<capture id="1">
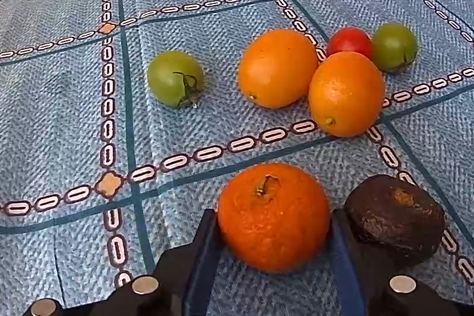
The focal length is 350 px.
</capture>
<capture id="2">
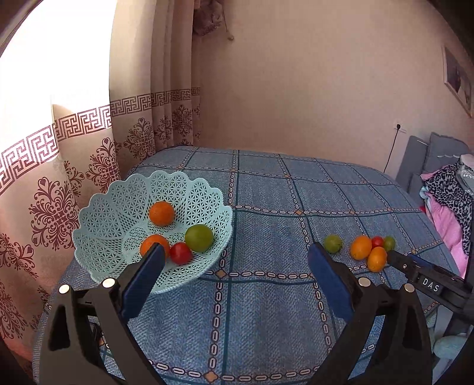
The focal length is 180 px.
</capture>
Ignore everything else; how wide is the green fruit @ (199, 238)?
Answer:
1.3 in or so.
